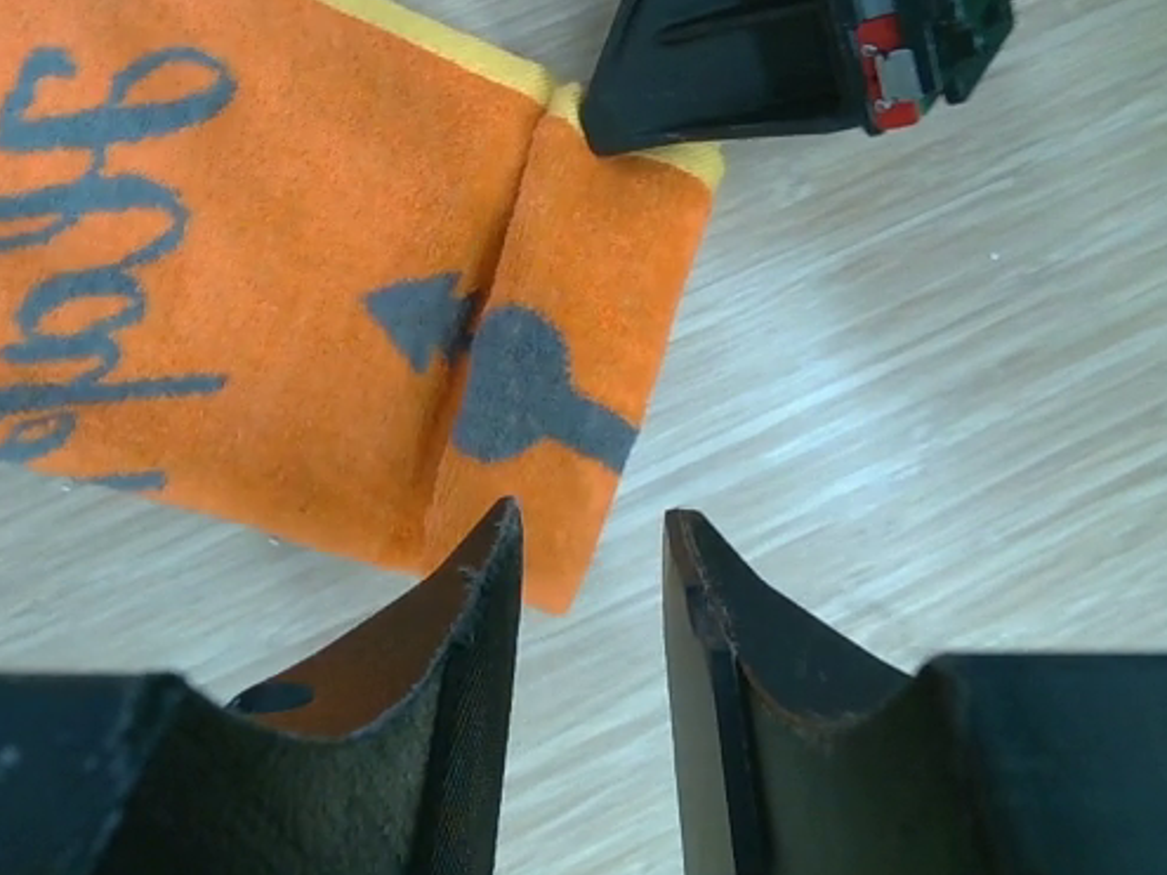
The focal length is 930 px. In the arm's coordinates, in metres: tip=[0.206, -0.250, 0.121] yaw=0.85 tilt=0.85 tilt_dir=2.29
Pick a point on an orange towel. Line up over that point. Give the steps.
Orange towel: at (236, 244)
Where the gripper would land: (548, 473)
Gap right in the picture ≈ -0.076 m
Gap up in the picture ≈ 0.057 m
Picture right, in the arm's axes = (cos(yaw), sin(yaw)) = (cos(0.85), sin(0.85)) = (0.660, 0.751)
Picture up, in the arm's axes = (-sin(yaw), cos(yaw)) = (-0.751, 0.660)
Move = gap right × picture right + gap up × picture up = -0.076 × (0.660, 0.751) + 0.057 × (-0.751, 0.660) = (-0.093, -0.019) m
Goal = tip + move = (0.206, -0.250) + (-0.093, -0.019) = (0.113, -0.269) m
Length of the move = √((-0.093)² + (-0.019)²) = 0.095 m
Lined up before the move (within 0.02 m)? 0.095 ≥ 0.02, so no
